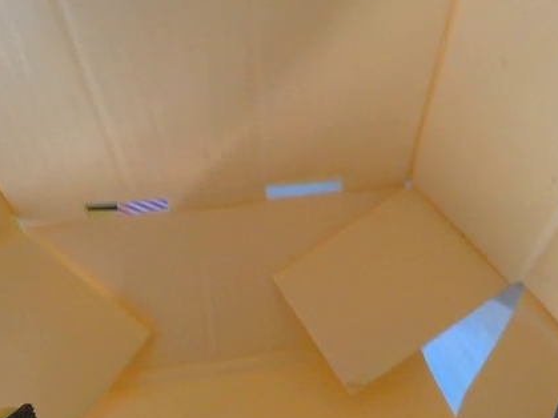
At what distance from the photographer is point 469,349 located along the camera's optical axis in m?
0.146

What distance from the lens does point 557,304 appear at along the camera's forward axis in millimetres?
107

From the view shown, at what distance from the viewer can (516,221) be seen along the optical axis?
0.112 meters

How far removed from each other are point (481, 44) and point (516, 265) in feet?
0.160

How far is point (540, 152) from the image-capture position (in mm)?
98

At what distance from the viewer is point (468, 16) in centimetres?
10.4

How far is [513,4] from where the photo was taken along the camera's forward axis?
0.093m

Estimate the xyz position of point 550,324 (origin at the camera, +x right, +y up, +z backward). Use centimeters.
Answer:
(6.0, -2.5, -11.2)

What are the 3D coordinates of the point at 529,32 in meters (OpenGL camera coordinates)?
(0.044, 0.031, -0.091)

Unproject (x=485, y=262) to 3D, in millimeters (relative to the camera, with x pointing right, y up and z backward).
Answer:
(52, -14, -129)

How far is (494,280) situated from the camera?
12.7 cm

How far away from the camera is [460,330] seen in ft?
0.485

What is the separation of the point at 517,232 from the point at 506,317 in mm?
26

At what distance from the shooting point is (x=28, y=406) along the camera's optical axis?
0.089 metres
